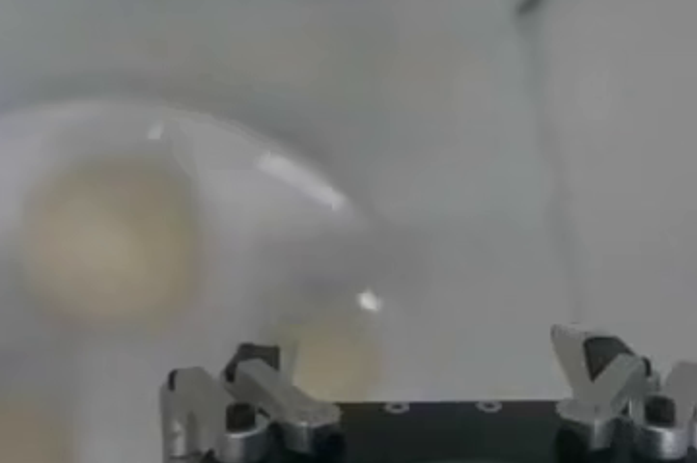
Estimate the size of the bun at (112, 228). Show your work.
Real size: about 8.4 cm
Edges: (112, 155), (112, 323)
Size in pixels = 323 - 155 = 168 px
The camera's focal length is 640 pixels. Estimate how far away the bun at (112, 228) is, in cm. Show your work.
Distance from the camera = focal length * real size / size in pixels = 640 * 8.4 / 168 = 32.0 cm
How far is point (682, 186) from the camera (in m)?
0.437
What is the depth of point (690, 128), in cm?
43.1
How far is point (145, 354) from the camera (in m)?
0.320
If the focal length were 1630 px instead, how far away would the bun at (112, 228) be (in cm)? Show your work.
Distance from the camera = focal length * real size / size in pixels = 1630 * 8.4 / 168 = 81.5 cm
